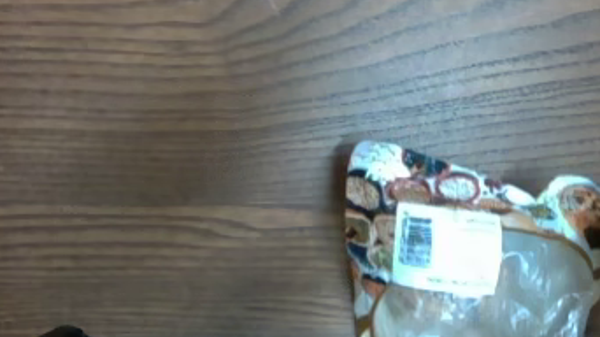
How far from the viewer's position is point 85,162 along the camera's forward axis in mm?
315

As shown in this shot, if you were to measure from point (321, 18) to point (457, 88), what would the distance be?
8.3cm

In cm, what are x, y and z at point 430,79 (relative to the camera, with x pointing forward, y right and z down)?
(30.7, 7.3, -4.9)

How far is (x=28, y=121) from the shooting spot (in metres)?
0.315

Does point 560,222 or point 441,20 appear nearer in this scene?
point 560,222

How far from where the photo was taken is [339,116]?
310mm

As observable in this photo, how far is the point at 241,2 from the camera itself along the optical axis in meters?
0.309

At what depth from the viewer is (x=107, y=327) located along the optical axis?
32.0 cm

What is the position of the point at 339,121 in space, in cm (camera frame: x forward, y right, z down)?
(31.0, 2.2, -2.5)

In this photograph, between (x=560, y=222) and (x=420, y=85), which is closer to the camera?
(x=560, y=222)

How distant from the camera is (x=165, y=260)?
317 mm

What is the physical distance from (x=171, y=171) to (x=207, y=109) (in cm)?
3.8

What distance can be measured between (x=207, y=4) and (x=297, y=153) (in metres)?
0.092

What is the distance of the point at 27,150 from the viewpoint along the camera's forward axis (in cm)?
31.6

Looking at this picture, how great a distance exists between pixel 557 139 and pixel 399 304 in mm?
131

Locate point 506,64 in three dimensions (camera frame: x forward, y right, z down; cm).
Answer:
(30.6, 11.5, -5.8)

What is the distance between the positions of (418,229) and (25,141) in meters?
0.208

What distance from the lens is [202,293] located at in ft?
1.042

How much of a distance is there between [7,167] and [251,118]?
0.421 feet

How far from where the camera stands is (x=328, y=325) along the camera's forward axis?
31.6 centimetres
